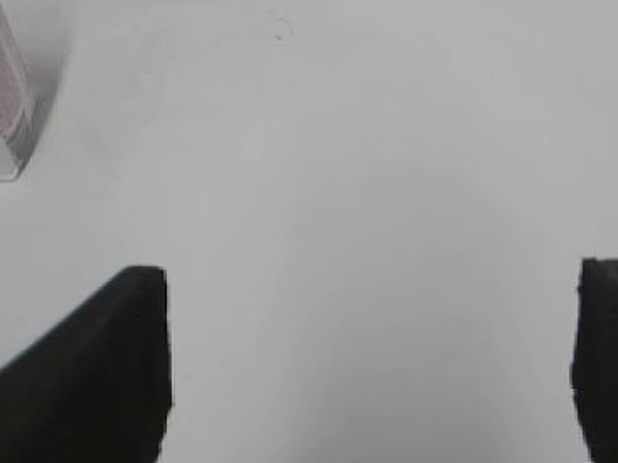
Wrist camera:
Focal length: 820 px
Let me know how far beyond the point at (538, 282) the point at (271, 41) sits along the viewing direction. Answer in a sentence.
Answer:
It's 83 mm deeper.
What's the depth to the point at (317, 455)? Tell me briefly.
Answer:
Maybe 344 mm.
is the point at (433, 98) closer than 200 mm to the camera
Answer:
no
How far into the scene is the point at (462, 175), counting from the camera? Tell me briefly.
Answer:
413 mm or so.
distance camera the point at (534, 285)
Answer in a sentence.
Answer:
It's about 380 mm away.
